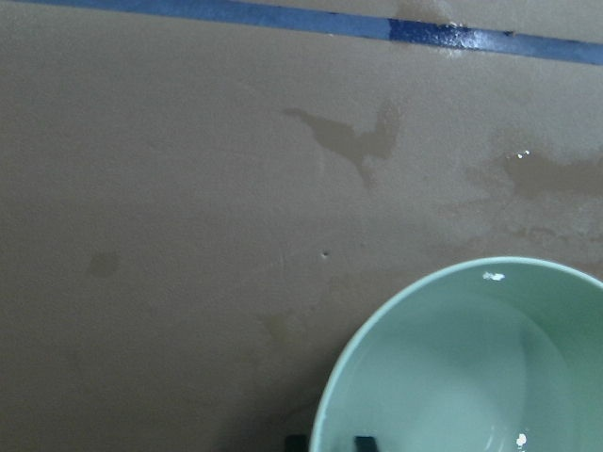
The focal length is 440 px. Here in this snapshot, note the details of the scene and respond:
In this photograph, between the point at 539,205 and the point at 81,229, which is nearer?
the point at 81,229

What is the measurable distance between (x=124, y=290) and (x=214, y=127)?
7.0 cm

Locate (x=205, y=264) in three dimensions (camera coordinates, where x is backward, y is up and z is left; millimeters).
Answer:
(-166, -13, 36)

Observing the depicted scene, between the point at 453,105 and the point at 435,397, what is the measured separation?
119 millimetres

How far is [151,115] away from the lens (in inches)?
6.58

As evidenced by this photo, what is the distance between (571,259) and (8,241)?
222 mm

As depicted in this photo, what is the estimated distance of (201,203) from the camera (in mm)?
166

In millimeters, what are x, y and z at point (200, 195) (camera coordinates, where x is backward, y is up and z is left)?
(-166, 13, 39)

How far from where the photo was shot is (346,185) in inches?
6.93

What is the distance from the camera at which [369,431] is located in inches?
6.44

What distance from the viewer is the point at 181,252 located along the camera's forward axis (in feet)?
0.541

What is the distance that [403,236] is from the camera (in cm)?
17.7

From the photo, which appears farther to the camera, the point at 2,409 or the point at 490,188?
the point at 490,188

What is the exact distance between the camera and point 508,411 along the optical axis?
17.3 centimetres

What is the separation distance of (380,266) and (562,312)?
0.071 metres

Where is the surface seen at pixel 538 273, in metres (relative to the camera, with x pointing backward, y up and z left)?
(-0.162, -0.017, -0.088)

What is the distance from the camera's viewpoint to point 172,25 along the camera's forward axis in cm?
17.2

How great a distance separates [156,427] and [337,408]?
0.215 ft

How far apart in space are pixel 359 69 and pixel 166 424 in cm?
15.6

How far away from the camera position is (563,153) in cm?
19.0
